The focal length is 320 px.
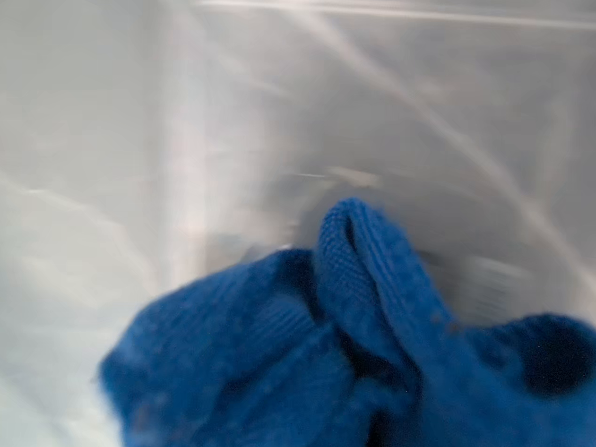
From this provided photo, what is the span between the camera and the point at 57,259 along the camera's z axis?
0.12 metres

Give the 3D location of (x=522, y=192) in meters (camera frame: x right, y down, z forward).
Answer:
(0.064, -0.008, 0.085)

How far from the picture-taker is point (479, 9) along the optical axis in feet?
0.25

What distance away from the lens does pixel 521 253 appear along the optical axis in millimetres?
90

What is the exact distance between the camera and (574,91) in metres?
0.08

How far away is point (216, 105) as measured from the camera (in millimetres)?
94

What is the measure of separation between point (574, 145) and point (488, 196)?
0.02m

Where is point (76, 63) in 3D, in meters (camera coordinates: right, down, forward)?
(-0.064, -0.044, 0.099)

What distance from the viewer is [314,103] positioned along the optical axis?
0.09 meters

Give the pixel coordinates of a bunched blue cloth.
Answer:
(371,371)

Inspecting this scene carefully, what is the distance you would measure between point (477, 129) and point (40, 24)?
12.6 cm

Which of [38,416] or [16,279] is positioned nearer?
[16,279]

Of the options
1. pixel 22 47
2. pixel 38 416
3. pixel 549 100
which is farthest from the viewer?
pixel 38 416

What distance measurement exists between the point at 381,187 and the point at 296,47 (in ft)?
0.14

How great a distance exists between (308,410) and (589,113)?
9.8 cm

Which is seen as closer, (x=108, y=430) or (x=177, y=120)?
(x=177, y=120)

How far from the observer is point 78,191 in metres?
0.11

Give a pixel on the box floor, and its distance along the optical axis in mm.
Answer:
[52,150], 110 mm

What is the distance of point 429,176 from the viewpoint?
0.293ft
